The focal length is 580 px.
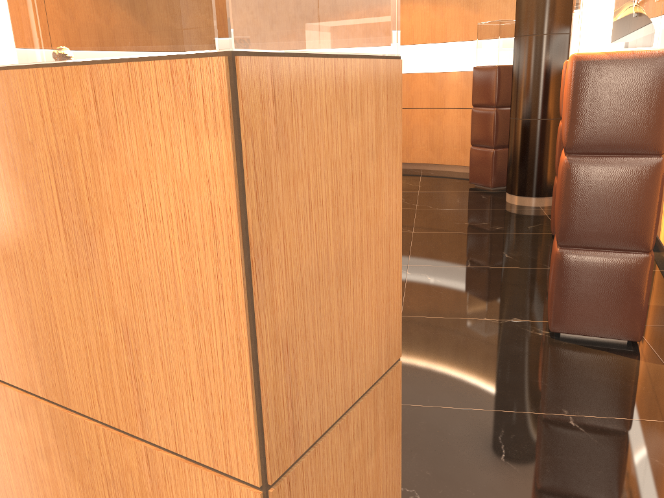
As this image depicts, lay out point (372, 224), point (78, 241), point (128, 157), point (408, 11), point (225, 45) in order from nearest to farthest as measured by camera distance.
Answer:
point (225, 45)
point (128, 157)
point (78, 241)
point (372, 224)
point (408, 11)

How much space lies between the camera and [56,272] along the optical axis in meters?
0.82

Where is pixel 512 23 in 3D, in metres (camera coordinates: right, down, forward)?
(2.11, -2.65, 6.73)

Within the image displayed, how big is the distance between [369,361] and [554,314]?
2.51 metres

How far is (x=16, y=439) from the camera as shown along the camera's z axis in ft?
3.37

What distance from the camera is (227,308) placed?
66 cm

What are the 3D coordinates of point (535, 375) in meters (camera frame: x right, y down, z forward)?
(0.99, 0.61, 2.80)

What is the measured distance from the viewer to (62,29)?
0.69 metres

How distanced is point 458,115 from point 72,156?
8.17 metres

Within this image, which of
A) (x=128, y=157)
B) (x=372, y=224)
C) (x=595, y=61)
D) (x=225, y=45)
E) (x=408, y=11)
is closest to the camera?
(x=225, y=45)

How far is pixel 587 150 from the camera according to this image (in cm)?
286

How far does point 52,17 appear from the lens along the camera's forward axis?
692mm

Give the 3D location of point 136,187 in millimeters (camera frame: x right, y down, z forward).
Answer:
(-233, -73, 686)

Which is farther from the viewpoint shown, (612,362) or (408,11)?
(408,11)

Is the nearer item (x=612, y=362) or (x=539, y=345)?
(x=612, y=362)

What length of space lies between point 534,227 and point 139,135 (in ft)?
17.2

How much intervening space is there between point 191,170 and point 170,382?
29cm

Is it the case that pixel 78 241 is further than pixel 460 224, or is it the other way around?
pixel 460 224

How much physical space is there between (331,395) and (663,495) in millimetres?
1755

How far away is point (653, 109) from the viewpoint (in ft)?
8.85

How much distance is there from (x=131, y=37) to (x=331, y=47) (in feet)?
0.78

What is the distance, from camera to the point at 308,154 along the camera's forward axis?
698 mm

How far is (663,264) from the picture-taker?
14.2 feet
